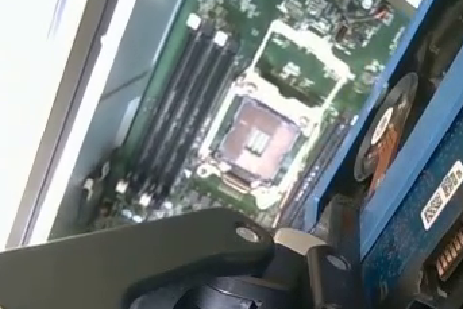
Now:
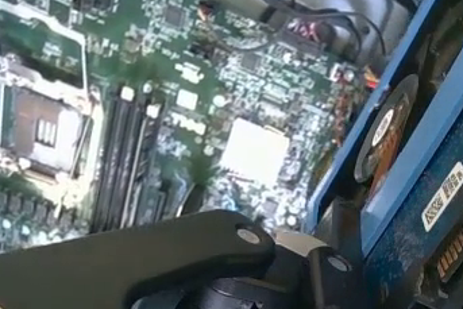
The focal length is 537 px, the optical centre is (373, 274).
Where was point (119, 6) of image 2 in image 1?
[370, 43]
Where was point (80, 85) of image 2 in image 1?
[311, 106]
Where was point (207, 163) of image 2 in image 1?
hidden
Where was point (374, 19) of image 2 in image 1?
out of view
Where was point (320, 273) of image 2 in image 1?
on the gripper
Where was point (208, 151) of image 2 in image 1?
hidden
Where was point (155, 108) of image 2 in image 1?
hidden
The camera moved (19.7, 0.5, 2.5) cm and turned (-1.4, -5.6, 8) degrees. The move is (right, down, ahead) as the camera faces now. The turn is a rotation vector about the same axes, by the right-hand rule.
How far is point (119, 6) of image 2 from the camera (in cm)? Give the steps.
In image 1: (370, 43)
Lens distortion: small
With the camera's turn undone = (370, 43) rotated by (1.4, 5.6, -8) degrees = (389, 26)
Shift in x = 389 - 119 = 270 px
Pixels from centre = 389 - 373 = 16 px
Depth = (focal length × move right - pixels from centre × move ahead) / shift = (537 × 19.7 - 16 × 2.5) / 270 = (10578.9 - 40) / 270 = 10538.9 / 270 = 39.0 cm
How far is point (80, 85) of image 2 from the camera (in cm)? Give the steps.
In image 1: (311, 106)
Lens distortion: small
With the camera's turn undone = (311, 106) rotated by (1.4, 5.6, -8) degrees = (340, 100)
Shift in x = 340 - 80 = 260 px
Pixels from centre = 340 - 373 = -33 px
Depth = (focal length × move right - pixels from centre × move ahead) / shift = (537 × 19.7 - (-33) × 2.5) / 260 = (10578.9 - (-82.5)) / 260 = 10661.4 / 260 = 41.0 cm
